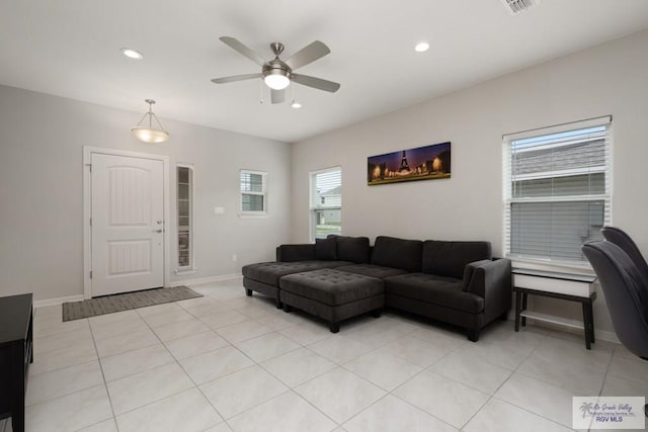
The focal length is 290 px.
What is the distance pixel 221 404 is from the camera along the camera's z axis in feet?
6.03

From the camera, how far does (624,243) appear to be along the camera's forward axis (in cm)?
210

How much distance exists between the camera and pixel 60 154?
393cm

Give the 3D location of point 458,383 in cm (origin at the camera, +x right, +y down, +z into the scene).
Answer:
(93, 117, 205)

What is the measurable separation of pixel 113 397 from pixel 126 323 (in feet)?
5.11

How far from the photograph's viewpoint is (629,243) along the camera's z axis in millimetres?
2100

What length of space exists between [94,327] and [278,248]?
245 cm

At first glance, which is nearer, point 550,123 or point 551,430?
point 551,430

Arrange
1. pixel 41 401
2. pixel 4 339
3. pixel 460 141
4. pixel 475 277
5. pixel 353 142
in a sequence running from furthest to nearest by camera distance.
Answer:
pixel 353 142 > pixel 460 141 > pixel 475 277 > pixel 41 401 > pixel 4 339

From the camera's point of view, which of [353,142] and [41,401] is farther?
[353,142]

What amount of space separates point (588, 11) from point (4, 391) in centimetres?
452

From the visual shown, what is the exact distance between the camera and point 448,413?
174cm

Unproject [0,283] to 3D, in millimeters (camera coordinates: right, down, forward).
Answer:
(-3904, 819, 3557)

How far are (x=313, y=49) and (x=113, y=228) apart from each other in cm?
394

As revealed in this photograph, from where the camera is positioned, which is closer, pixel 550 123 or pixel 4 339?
pixel 4 339

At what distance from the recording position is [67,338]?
2.83 meters

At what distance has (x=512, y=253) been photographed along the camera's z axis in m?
3.38

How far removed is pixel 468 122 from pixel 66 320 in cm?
523

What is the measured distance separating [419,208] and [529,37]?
2.19m

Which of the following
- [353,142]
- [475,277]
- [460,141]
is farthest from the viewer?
[353,142]

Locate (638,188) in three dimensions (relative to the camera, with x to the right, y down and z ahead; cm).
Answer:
(274, -24, 256)

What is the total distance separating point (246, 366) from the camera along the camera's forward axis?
2303 mm

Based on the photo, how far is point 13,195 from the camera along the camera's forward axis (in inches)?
143
